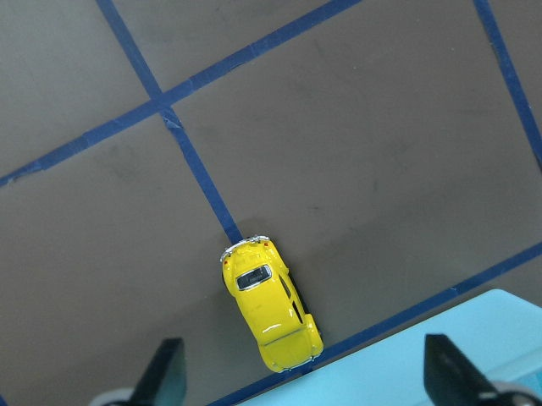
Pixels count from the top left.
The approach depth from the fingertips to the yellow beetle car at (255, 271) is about 5 in.
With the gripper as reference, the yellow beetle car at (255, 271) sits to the left.
